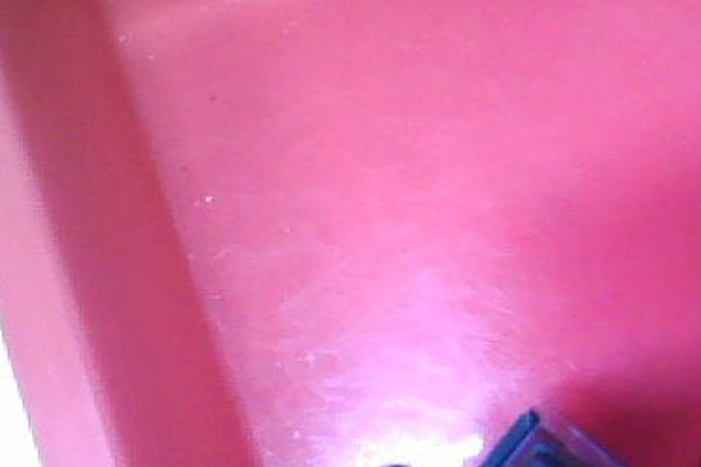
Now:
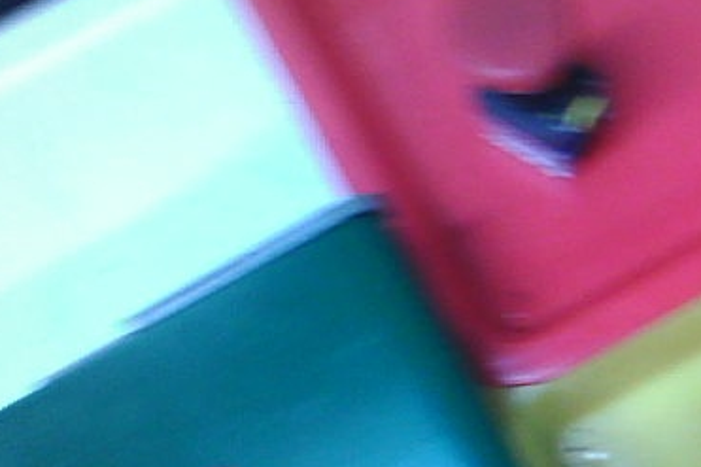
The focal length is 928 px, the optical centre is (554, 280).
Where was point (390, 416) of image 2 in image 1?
out of view
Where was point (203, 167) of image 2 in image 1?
out of view
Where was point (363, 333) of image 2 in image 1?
out of view
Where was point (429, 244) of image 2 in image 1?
out of view
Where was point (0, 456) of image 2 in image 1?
out of view
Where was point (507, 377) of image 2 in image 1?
out of view
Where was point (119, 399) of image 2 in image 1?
out of view
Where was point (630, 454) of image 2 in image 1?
out of view
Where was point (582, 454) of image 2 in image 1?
out of view
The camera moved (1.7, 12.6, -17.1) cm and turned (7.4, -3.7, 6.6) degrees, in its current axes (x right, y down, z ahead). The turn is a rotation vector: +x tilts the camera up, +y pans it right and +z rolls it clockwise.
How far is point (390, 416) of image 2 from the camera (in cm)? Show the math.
Same point in image 1: out of view, so can't triangulate
Depth by eye ≈ 25.5 cm
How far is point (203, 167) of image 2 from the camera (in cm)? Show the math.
Same point in image 1: out of view, so can't triangulate
Depth by eye ≈ 35.6 cm
